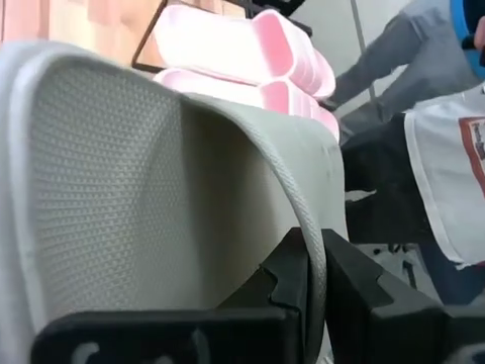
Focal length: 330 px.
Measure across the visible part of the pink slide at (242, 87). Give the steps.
True size: about 20.5 cm
Opposite edges: (177, 68), (334, 116)
Apparent size = sqrt((334 - 177)^2 + (116 - 68)^2) = 164 px
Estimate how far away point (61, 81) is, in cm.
9.0
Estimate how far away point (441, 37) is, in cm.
112.0
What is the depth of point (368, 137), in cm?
98.6
